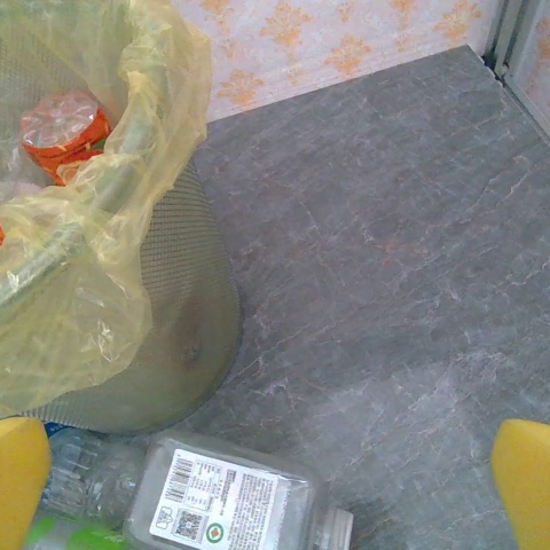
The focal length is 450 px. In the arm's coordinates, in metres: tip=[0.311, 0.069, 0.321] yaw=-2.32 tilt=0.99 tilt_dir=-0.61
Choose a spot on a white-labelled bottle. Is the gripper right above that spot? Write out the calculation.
White-labelled bottle: at (225, 504)
Where the gripper would land: (349, 505)
Offset right in the image ≈ -0.086 m
Offset up in the image ≈ -0.001 m
Image right, in the arm's axes = (cos(yaw), sin(yaw)) = (cos(-2.32), sin(-2.32)) = (-0.681, -0.732)
Image up, in the arm's axes = (-sin(yaw), cos(yaw)) = (0.732, -0.681)
Move = offset right * image right + offset up * image up = -0.086 * (-0.681, -0.732) + (-0.001) * (0.732, -0.681) = (0.058, 0.064) m
New position = tip + move = (0.311, 0.069) + (0.058, 0.064) = (0.369, 0.133) m
Length of the move = sqrt(0.058^2 + 0.064^2) = 0.086 m
Lined up (within 0.02 m)? 0.086 >= 0.02, so no
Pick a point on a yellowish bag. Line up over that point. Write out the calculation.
Yellowish bag: at (70, 298)
Where the gripper would land: (349, 505)
Offset right in the image ≈ -0.092 m
Offset up in the image ≈ 0.064 m
Image right, in the arm's axes = (cos(yaw), sin(yaw)) = (cos(-2.32), sin(-2.32)) = (-0.681, -0.732)
Image up, in the arm's axes = (-sin(yaw), cos(yaw)) = (0.732, -0.681)
Move = offset right * image right + offset up * image up = -0.092 * (-0.681, -0.732) + 0.064 * (0.732, -0.681) = (0.110, 0.024) m
New position = tip + move = (0.311, 0.069) + (0.110, 0.024) = (0.421, 0.093) m
Length of the move = sqrt(0.110^2 + 0.024^2) = 0.113 m
Lined up before moving (within 0.02 m)? 0.113 >= 0.02, so no
